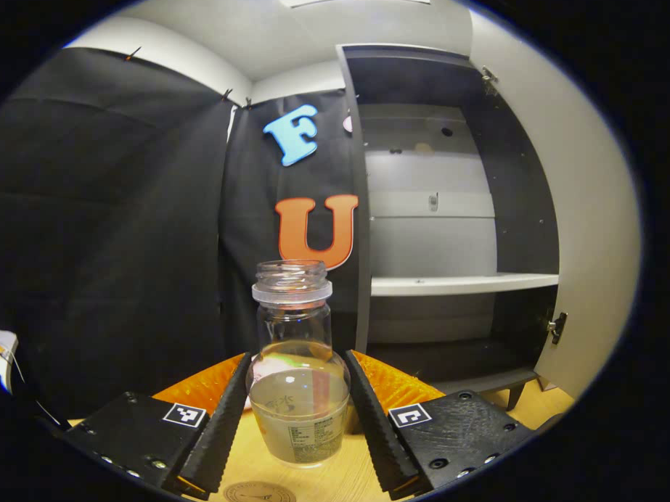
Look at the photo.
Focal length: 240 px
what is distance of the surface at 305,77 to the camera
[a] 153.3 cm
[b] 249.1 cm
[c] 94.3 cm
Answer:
c
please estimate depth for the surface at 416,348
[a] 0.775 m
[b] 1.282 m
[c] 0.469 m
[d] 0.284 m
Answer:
c
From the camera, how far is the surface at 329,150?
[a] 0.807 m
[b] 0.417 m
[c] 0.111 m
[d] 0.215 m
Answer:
a
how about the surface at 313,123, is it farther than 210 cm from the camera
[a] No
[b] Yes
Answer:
a
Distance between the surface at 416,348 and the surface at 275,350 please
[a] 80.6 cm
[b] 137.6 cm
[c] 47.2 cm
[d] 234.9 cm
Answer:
c
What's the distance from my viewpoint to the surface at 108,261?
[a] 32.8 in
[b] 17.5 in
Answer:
b
